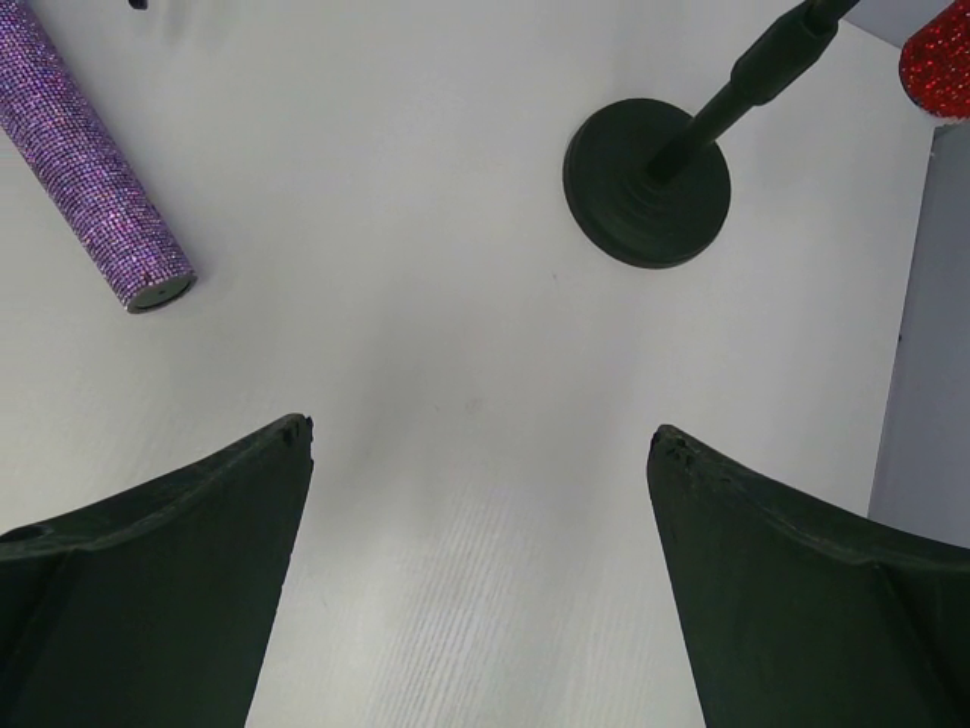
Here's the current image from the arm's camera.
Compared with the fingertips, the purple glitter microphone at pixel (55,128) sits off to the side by 197 mm left.
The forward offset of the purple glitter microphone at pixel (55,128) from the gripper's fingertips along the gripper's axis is 174 mm.
